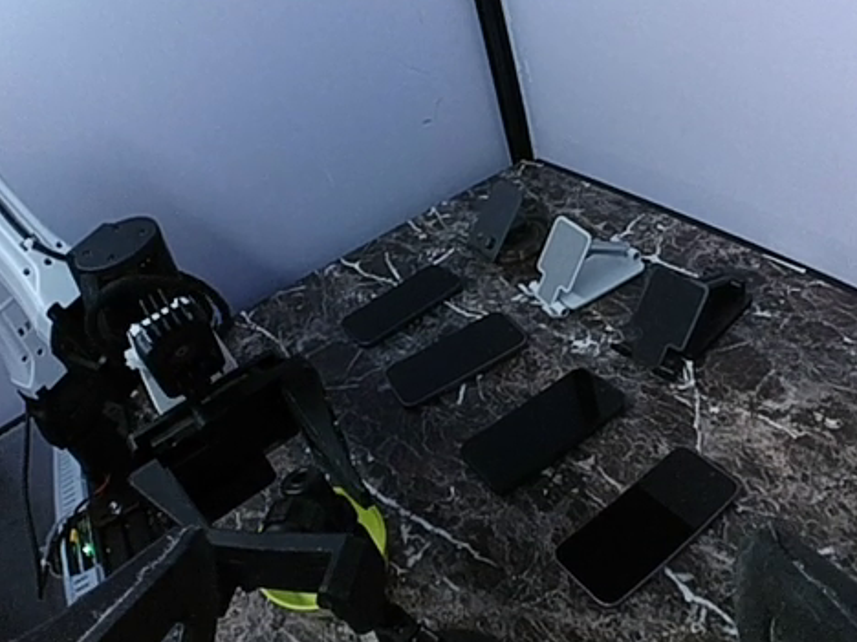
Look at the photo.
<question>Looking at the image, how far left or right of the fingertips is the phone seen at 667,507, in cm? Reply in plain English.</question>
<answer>That's 15.0 cm to the right.</answer>
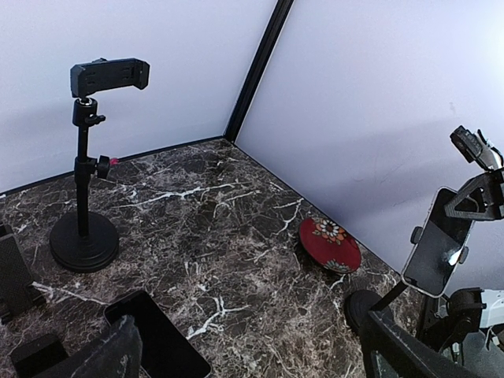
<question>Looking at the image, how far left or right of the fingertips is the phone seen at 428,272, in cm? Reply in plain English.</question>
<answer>That's 25.3 cm to the right.</answer>
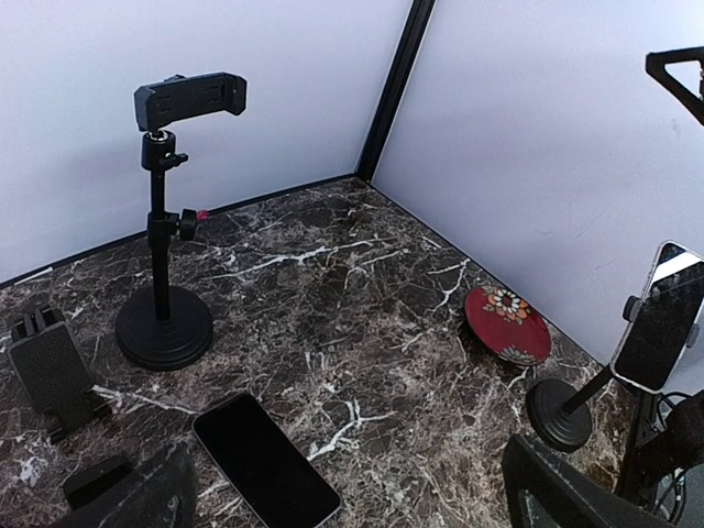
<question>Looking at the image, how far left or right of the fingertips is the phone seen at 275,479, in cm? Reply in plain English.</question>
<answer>That's 6.3 cm to the left.</answer>
